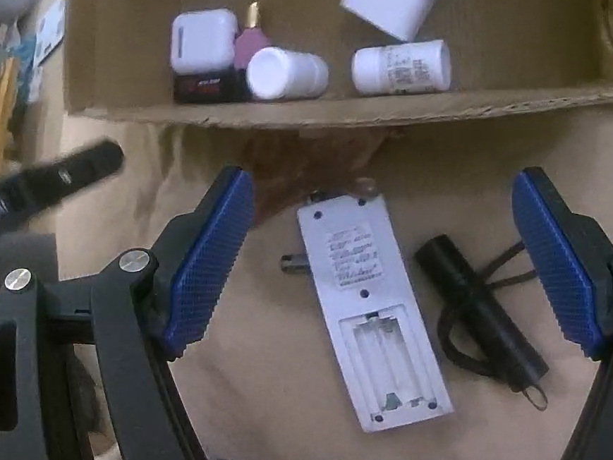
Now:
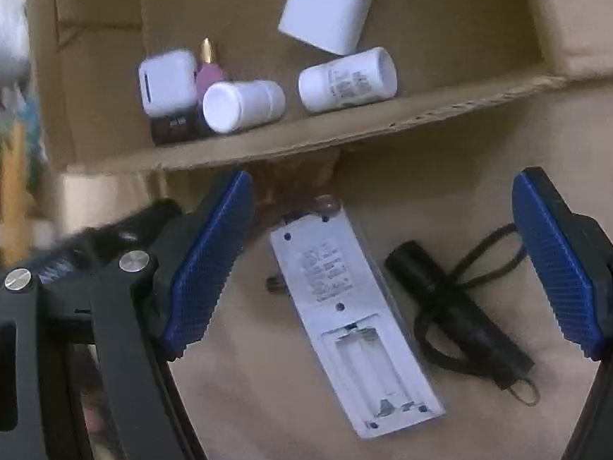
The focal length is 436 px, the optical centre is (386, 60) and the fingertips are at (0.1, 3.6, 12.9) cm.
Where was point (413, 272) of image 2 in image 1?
[445, 266]
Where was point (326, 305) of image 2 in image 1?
[349, 290]
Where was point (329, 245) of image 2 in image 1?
[361, 229]
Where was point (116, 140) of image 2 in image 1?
[136, 89]
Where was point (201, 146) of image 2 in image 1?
[233, 108]
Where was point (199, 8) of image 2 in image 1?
out of view
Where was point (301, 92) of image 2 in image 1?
[354, 71]
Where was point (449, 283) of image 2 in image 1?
[479, 282]
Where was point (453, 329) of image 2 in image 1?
[477, 327]
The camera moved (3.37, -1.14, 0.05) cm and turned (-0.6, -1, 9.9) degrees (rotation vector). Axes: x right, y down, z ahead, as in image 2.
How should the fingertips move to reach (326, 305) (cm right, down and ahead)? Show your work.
Match in image 1: (349, 290)
Lens distortion: too large to triangulate
Depth by eye ≈ 18.6 cm
Right of the camera ≈ -2.9 cm
Down from the camera ≈ 11.9 cm
From the fingertips = (right, down, depth) - fingertips = (-2.9, 11.9, 18.6) - (0.1, 3.6, 12.9) = (-3.0, 8.3, 5.7) cm
Between the fingers? no
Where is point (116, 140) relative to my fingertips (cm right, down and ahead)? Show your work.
Match in image 1: (136, 89)
Lens distortion: too large to triangulate
Depth by eye ≈ 25.9 cm
Right of the camera ≈ -18.9 cm
Down from the camera ≈ 5.6 cm
From the fingertips = (right, down, depth) - fingertips = (-18.9, 5.6, 25.9) - (0.1, 3.6, 12.9) = (-19.0, 2.0, 13.0) cm
Between the fingers? no
